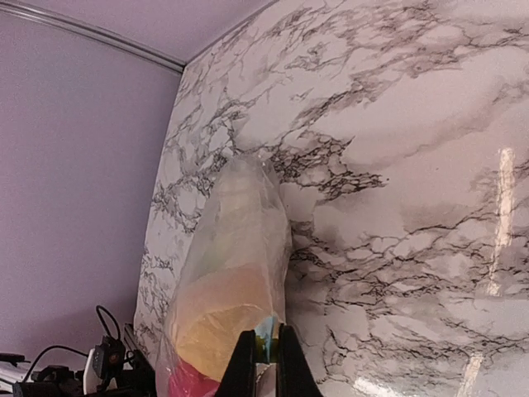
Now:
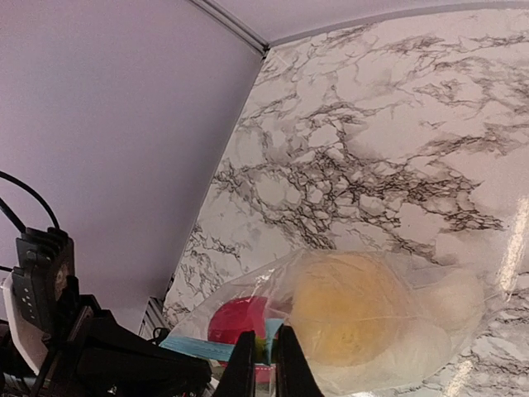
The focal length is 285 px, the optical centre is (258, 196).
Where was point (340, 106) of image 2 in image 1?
[229, 105]
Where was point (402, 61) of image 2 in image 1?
[276, 43]
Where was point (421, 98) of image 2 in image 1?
[291, 73]
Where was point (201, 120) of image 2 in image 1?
[134, 150]
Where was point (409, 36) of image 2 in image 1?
[282, 17]
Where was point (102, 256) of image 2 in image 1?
[70, 292]
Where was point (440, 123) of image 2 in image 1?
[308, 92]
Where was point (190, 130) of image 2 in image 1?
[126, 161]
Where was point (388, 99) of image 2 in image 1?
[265, 85]
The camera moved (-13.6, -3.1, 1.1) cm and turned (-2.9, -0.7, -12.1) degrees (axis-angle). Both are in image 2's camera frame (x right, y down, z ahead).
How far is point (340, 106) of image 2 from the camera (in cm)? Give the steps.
Match in image 1: (229, 105)
Lens distortion: too large to triangulate
Depth ≈ 42.4 cm
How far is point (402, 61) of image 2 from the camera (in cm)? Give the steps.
Match in image 1: (276, 43)
Lens distortion: too large to triangulate
Depth ≈ 35.7 cm
